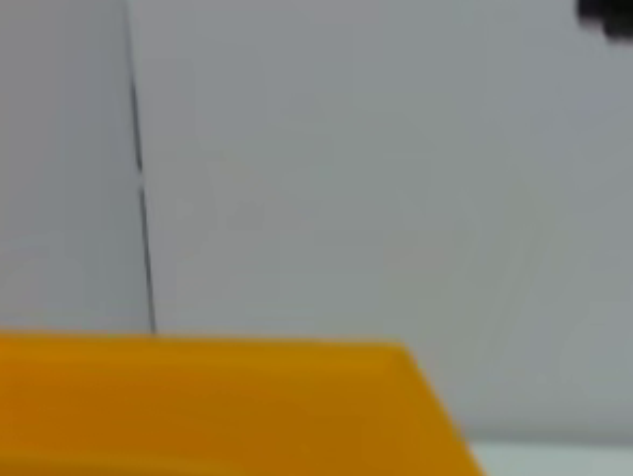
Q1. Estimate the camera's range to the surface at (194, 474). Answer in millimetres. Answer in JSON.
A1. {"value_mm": 326}

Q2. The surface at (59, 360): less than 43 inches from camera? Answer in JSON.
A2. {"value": true}

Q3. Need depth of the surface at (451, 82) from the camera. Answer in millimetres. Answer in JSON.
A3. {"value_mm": 726}

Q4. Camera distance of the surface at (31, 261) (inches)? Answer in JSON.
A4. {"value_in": 26.9}

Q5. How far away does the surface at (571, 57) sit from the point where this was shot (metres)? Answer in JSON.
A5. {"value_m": 0.705}

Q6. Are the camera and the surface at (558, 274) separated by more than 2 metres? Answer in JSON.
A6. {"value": false}

